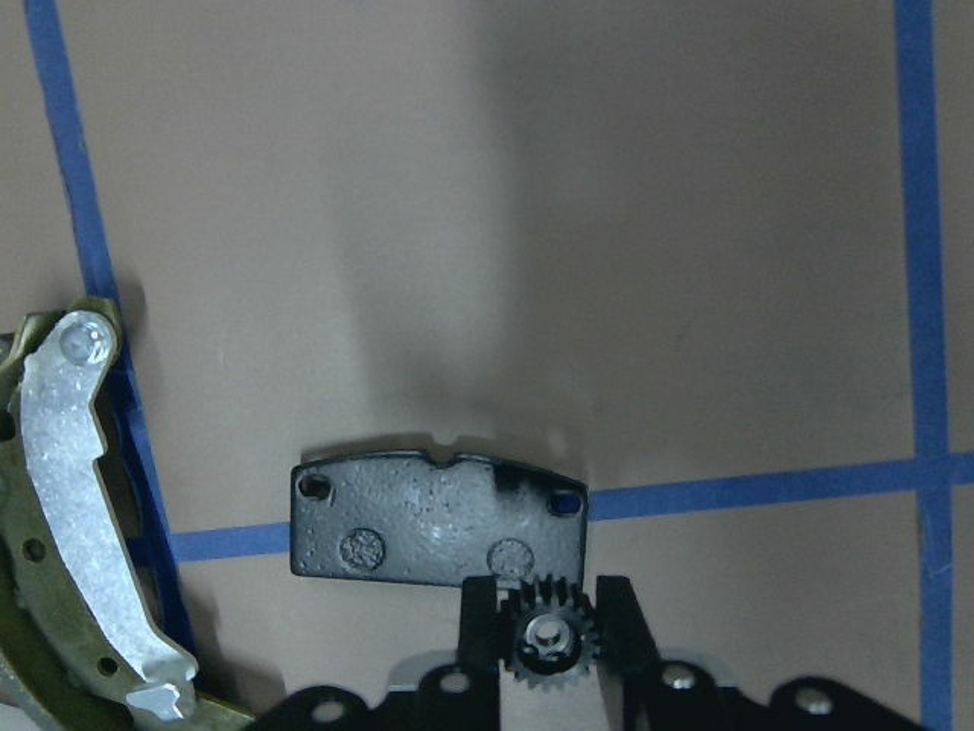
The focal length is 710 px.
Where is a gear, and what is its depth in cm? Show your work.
Position in the image: (553, 648)
Opposite edges: (506, 635), (596, 628)
Size in the image = √((596 - 506)² + (635 - 628)²) = 90 px
Actual size ≈ 1.8 cm
Distance = focal length × actual size / size in the image = 710 × 1.8 / 90 = 14.2 cm
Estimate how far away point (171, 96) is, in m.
0.204
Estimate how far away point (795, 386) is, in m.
0.211
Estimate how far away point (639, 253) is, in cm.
20.6
